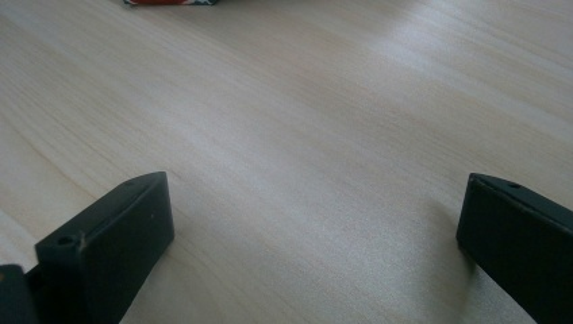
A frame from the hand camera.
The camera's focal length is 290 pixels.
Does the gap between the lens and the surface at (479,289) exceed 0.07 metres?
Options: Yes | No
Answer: Yes
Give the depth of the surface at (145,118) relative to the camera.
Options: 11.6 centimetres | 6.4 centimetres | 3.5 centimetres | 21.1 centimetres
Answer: 11.6 centimetres
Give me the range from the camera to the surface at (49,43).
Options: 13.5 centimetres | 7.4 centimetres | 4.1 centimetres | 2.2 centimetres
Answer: 13.5 centimetres
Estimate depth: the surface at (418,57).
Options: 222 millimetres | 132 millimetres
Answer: 132 millimetres
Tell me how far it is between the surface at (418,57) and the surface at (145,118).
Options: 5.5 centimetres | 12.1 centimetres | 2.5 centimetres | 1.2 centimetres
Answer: 12.1 centimetres
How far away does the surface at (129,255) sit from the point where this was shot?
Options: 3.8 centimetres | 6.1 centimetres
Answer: 6.1 centimetres
